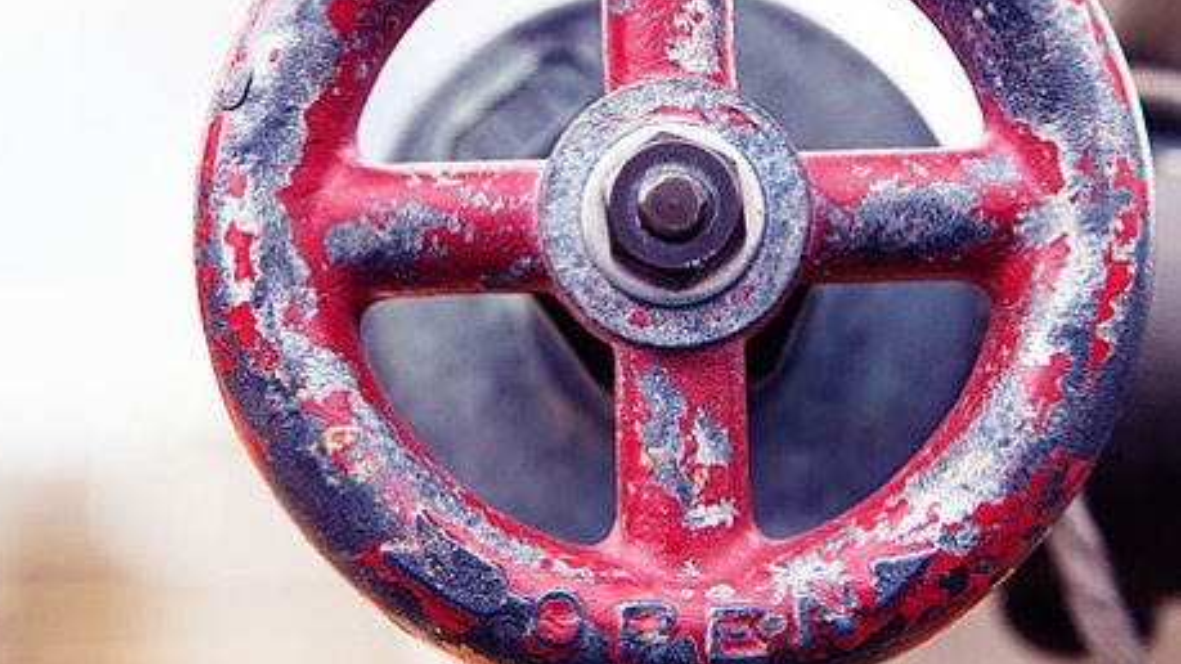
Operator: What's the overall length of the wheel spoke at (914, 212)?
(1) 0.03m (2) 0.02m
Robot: (1) 0.03m
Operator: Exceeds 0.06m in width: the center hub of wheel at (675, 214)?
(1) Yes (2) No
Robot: (2) No
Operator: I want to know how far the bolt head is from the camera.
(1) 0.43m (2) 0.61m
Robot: (1) 0.43m
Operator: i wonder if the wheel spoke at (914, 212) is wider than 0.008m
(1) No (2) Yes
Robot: (2) Yes
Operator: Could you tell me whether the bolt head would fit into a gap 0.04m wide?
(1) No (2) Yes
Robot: (2) Yes
